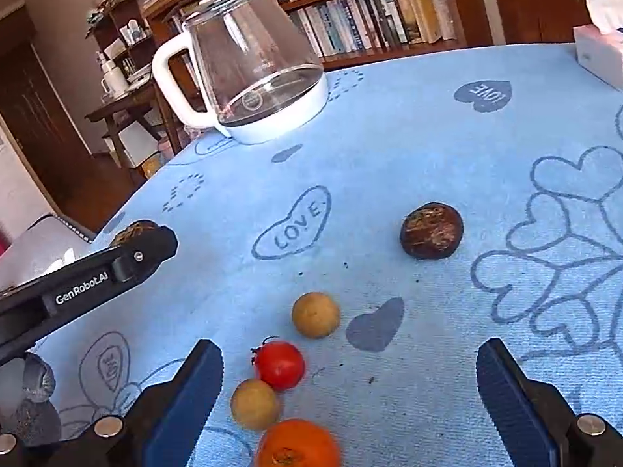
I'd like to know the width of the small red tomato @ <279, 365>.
Somewhere near 26 millimetres.

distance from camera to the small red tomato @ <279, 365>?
Estimated at 202 millimetres.

